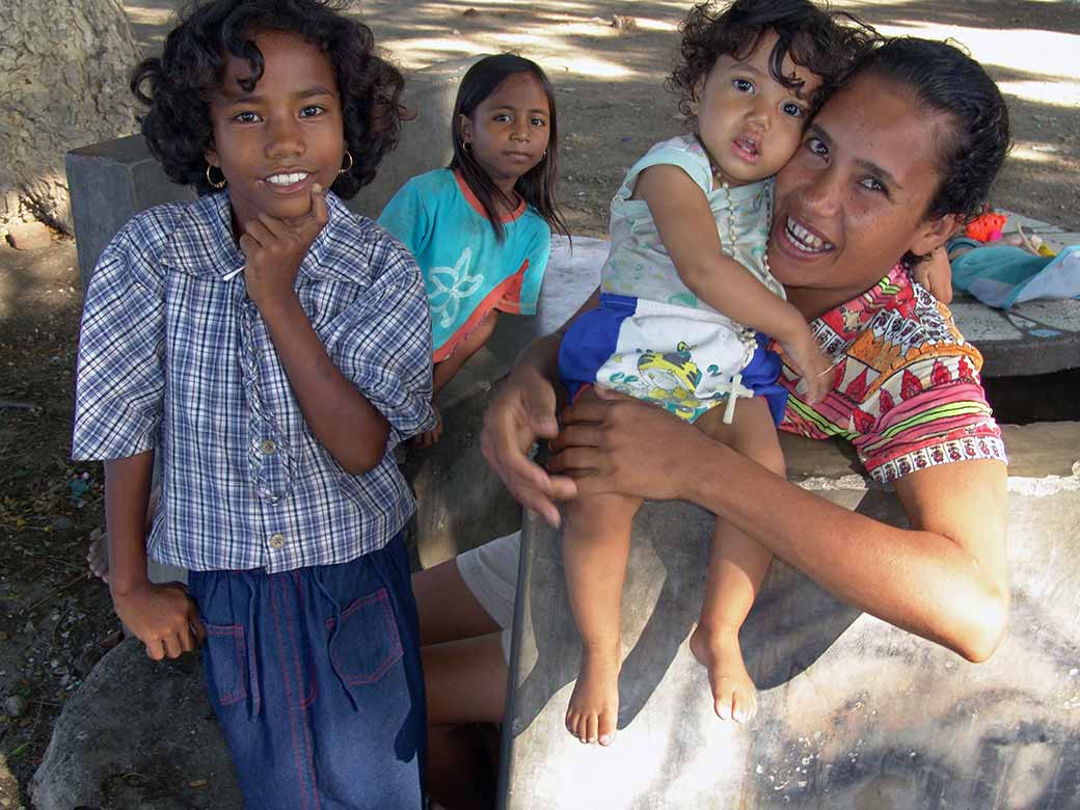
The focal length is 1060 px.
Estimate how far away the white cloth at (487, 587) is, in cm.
247.5
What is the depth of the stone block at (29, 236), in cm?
493.8
